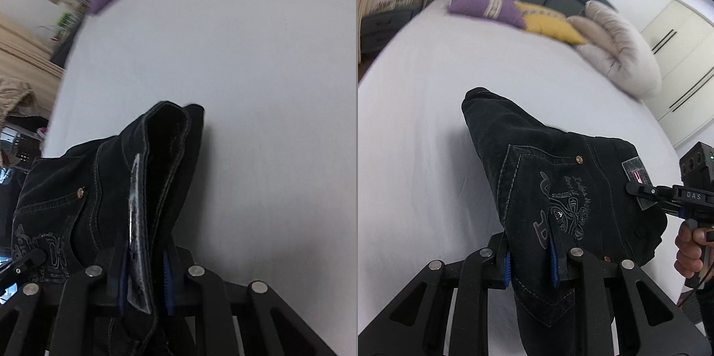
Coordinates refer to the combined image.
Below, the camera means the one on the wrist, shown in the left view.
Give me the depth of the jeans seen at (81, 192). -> ~0.203 meters
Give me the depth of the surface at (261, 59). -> ~0.190 meters
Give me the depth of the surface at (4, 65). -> ~0.873 meters
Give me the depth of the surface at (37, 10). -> ~0.995 meters
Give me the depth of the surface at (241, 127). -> ~0.185 meters
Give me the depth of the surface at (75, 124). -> ~0.386 meters
